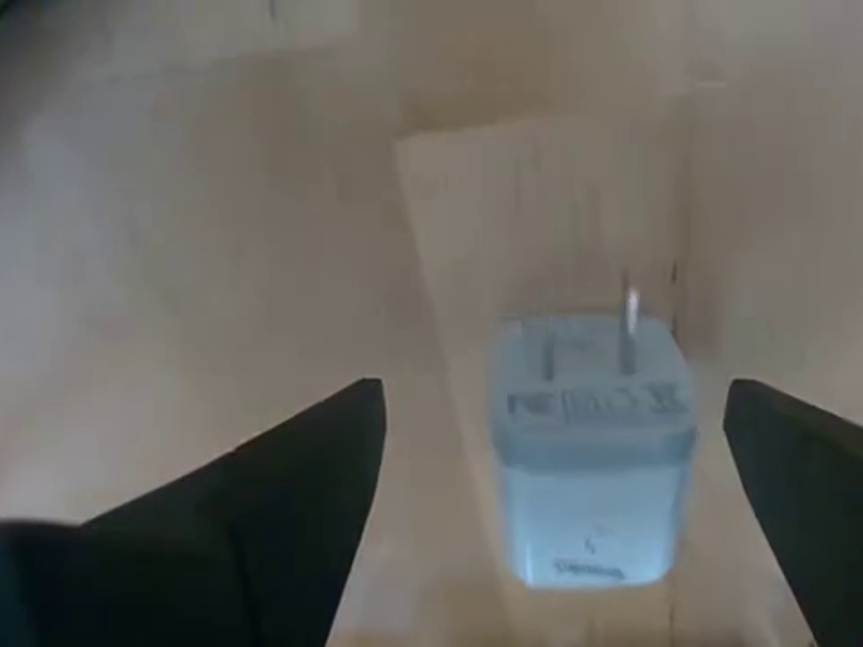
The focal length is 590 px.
The picture puts the white cube at <590, 471> at a depth of 10 centimetres.
